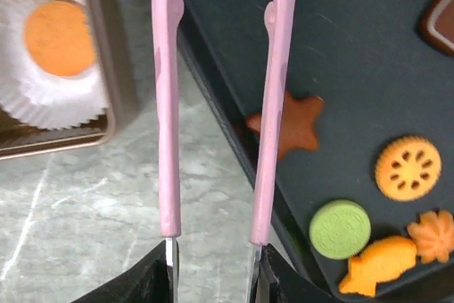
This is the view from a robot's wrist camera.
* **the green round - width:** 4.5 centimetres
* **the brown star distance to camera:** 25.1 centimetres
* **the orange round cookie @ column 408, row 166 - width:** 4.5 centimetres
